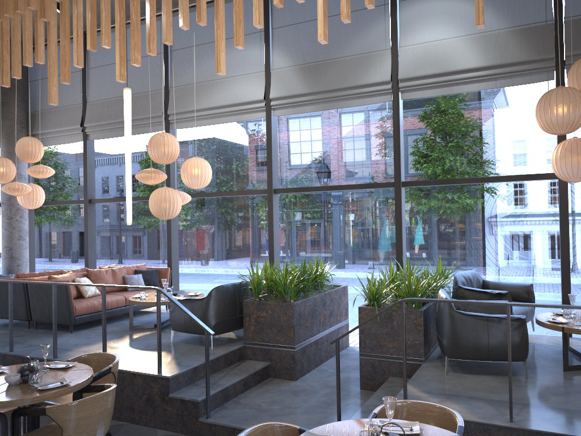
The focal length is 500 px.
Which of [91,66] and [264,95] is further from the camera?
[91,66]

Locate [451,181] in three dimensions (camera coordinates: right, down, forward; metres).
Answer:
(2.20, -0.50, 6.87)

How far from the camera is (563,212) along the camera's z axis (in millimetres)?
6226

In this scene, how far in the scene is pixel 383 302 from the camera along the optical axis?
5.72 meters

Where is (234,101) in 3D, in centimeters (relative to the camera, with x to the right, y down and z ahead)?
(-93, -193, 831)

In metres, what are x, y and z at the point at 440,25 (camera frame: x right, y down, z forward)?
(2.06, -2.64, 6.91)

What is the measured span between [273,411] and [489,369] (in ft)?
7.05

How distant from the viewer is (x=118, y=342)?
6.39 m

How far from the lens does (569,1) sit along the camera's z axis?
623cm

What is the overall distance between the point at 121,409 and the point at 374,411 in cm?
300

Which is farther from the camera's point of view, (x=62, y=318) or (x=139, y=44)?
(x=62, y=318)

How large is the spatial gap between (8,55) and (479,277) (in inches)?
273

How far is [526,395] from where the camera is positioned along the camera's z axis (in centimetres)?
414

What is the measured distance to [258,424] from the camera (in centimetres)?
312

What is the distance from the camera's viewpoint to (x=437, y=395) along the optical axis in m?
4.19

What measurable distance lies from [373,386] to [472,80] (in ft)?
13.7

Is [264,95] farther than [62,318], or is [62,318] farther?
[264,95]

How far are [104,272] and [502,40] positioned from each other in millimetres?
6862

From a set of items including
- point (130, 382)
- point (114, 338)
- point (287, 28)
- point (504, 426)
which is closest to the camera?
point (504, 426)

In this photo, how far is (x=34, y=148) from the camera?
355 inches

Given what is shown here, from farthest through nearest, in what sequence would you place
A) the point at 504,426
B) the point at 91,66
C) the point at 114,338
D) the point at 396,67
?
the point at 91,66 > the point at 396,67 > the point at 114,338 > the point at 504,426

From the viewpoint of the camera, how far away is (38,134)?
10.5m

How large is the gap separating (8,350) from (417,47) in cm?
662
